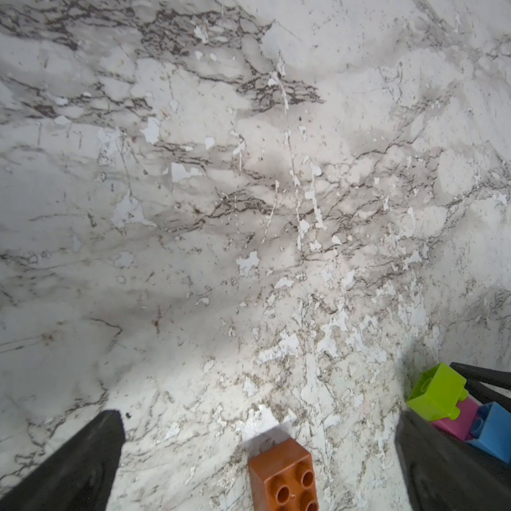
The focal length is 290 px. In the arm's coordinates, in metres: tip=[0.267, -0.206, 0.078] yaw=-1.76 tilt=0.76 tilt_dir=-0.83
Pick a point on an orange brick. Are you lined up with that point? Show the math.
Orange brick: at (282, 476)
Spot straight below the gripper: (194, 375)
Error right in the image ~ 0.044 m
Error up in the image ~ -0.052 m
Image right, in the arm's axes = (cos(yaw), sin(yaw)) = (cos(-1.76), sin(-1.76)) = (-0.188, -0.982)
Image up, in the arm's axes = (-sin(yaw), cos(yaw)) = (0.982, -0.188)
Move = error right * image right + error up * image up = 0.044 * (-0.188, -0.982) + (-0.052) * (0.982, -0.188) = (-0.059, -0.033) m
Goal = tip + move = (0.267, -0.206) + (-0.059, -0.033) = (0.208, -0.239) m
Distance to move = sqrt((-0.059)**2 + (-0.033)**2) = 0.068 m
Lined up (within 0.02 m)? 0.068 >= 0.02, so no
